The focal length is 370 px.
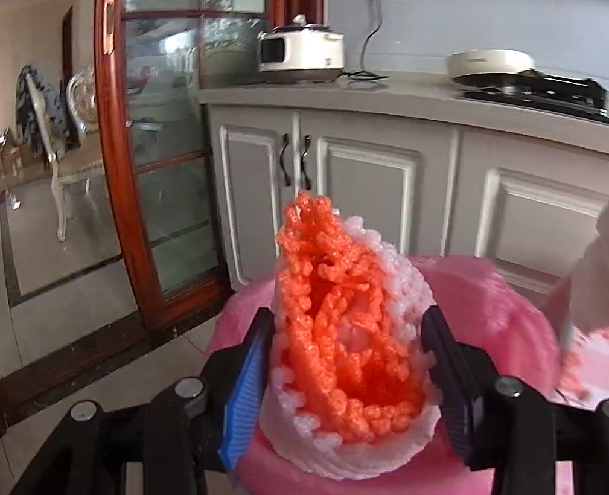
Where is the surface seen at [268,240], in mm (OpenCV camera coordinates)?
(-102, -19, 1065)

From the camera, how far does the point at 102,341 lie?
1243 mm

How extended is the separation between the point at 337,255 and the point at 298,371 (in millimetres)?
38

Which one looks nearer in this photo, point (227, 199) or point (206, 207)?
point (227, 199)

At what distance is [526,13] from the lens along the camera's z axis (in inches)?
30.90

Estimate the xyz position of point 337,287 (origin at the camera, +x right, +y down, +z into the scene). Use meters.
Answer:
(0.010, 0.012, 0.111)

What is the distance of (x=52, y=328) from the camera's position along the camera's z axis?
1.286 m

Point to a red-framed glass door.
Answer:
[159,100]

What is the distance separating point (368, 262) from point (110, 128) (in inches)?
42.68

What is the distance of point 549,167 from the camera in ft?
1.559

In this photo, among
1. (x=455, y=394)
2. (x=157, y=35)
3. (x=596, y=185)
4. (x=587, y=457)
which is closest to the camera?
(x=587, y=457)

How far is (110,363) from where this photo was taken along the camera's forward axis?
3.752 feet

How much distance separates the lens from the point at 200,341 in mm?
1260

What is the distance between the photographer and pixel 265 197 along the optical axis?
3.276ft

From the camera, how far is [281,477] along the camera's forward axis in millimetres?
166

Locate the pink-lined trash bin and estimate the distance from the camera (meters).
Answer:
(491, 305), 0.266 meters

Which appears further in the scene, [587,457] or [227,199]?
[227,199]

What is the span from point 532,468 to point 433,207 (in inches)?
25.69

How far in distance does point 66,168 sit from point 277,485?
2356 millimetres
